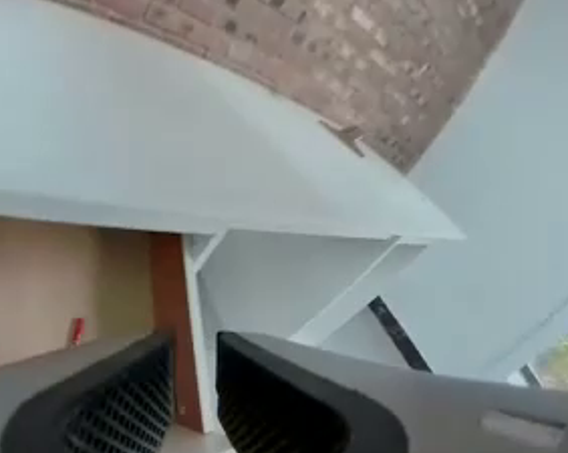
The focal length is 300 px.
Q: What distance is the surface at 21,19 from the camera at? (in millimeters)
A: Somewhere near 256 mm.
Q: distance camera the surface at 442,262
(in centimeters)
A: About 166.9 cm from the camera.
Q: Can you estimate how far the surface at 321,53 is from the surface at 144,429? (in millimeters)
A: Looks like 1048 mm.
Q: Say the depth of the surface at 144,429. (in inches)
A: Its depth is about 3.5 in.
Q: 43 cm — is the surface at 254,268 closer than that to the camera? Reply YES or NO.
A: NO
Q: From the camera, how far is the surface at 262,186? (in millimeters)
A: I'd say 303 mm.
